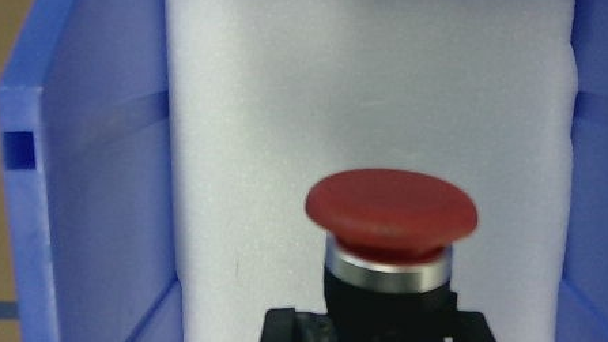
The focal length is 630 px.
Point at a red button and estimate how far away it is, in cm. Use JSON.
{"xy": [395, 217], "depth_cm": 13.2}
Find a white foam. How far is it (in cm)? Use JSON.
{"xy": [310, 74], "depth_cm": 26.5}
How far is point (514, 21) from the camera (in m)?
0.261
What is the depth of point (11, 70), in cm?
16.4
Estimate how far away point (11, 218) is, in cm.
16.6
